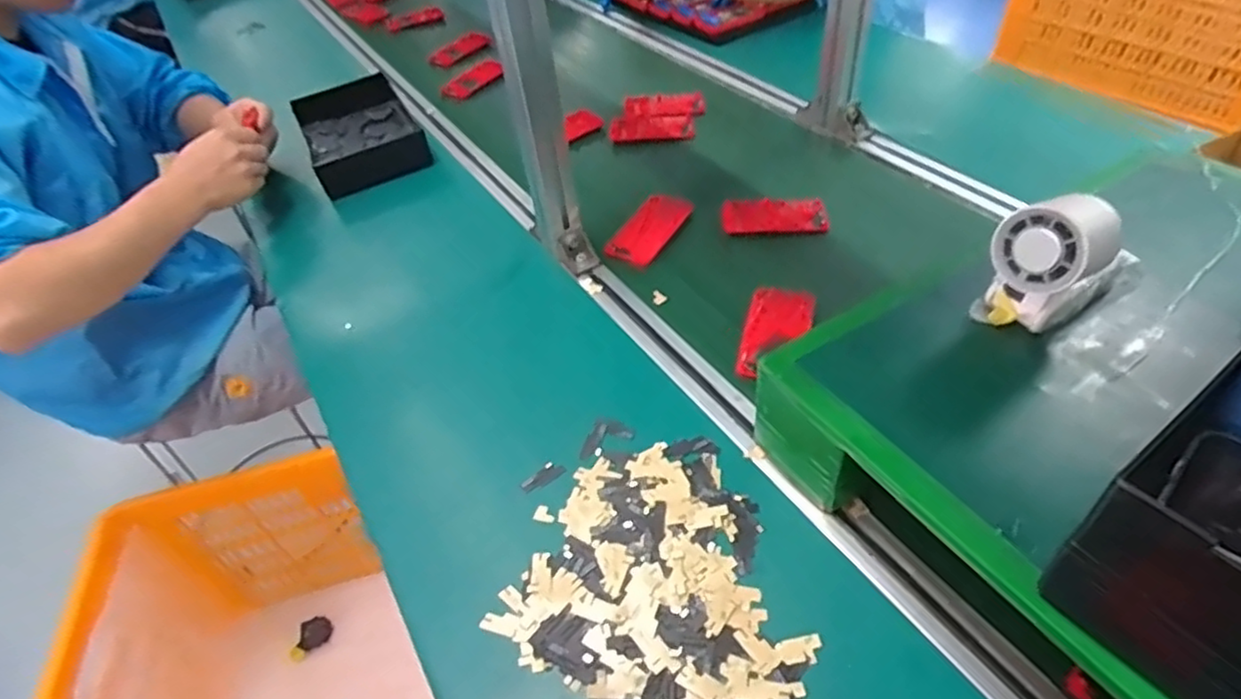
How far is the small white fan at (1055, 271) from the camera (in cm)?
47.7
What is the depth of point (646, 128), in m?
0.988
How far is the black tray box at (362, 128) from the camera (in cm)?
105.4
